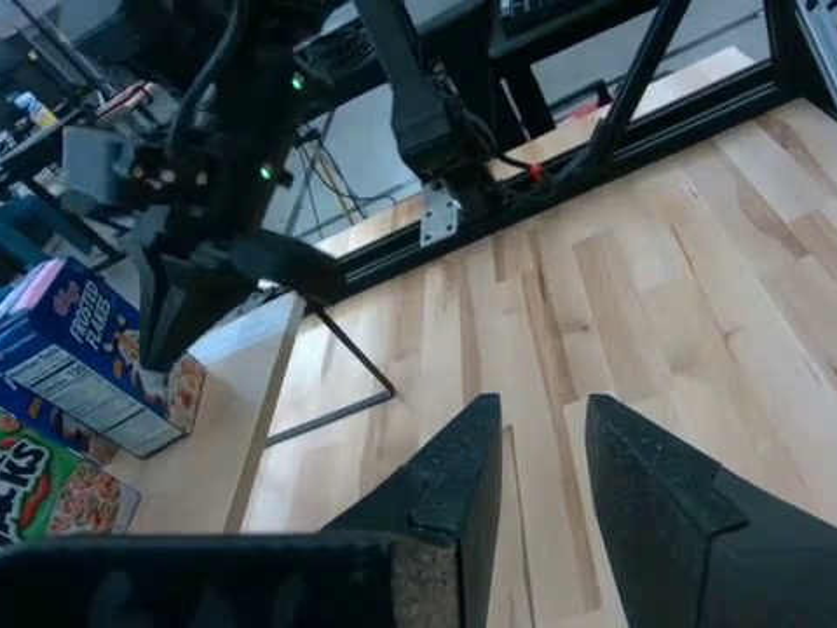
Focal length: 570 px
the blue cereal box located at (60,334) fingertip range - 34.7 centimetres.
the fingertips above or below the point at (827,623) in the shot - Above.
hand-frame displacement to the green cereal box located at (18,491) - Left: 26.0 centimetres, then down: 13.0 centimetres, then forward: 14.8 centimetres.
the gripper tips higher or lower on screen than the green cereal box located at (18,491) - Higher.
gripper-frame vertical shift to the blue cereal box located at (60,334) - Down: 6.6 centimetres.
